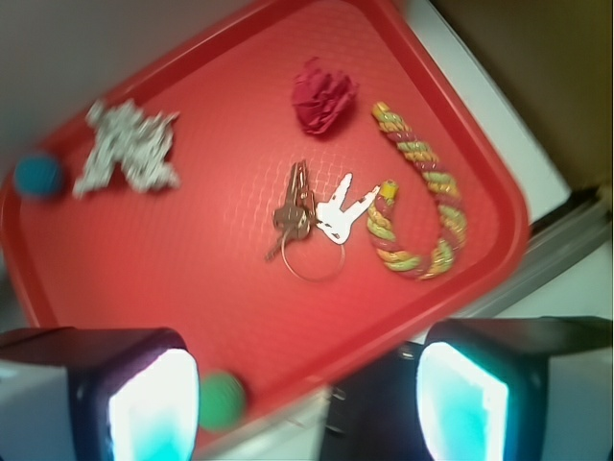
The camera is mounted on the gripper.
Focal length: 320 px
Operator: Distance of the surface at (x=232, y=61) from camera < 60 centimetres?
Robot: yes
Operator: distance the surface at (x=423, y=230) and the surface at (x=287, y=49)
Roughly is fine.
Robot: about 19 centimetres
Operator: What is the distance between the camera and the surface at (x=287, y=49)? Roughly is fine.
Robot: about 27 centimetres
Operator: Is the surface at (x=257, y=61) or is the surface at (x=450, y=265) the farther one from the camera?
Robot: the surface at (x=257, y=61)
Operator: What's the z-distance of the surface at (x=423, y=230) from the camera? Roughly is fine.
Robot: about 24 centimetres
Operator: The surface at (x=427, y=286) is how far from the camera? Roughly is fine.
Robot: about 24 centimetres
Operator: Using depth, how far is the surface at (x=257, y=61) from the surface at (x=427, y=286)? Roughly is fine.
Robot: about 24 centimetres
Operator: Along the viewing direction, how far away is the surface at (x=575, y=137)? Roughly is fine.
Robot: about 21 centimetres
